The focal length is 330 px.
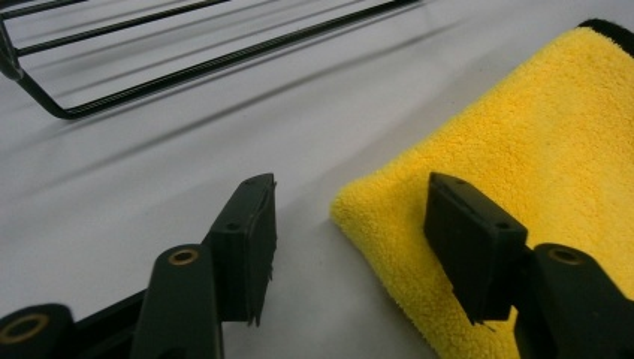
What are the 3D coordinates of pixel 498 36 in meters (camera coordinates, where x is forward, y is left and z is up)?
(0.190, -0.107, 0.084)

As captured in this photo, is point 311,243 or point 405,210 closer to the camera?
point 405,210

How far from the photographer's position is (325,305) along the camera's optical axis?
0.11m

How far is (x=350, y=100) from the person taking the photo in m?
0.15

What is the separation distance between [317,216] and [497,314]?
0.228 ft

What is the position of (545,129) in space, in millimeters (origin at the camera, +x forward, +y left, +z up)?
(109, -77, 17)

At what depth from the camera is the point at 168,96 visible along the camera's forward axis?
140 millimetres

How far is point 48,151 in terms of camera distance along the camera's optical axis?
0.12 m

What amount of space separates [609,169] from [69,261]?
188 millimetres

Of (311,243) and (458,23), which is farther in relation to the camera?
(458,23)

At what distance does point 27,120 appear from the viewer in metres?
0.13

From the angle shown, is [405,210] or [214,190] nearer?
[405,210]

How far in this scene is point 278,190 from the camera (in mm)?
128

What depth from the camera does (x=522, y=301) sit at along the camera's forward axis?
0.07 metres

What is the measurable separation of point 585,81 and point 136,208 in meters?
0.18

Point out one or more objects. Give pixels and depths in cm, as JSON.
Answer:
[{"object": "cloth", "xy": [539, 150], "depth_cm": 10.7}]

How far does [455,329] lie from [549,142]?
7.2 cm

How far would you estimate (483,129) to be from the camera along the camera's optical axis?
0.11 m
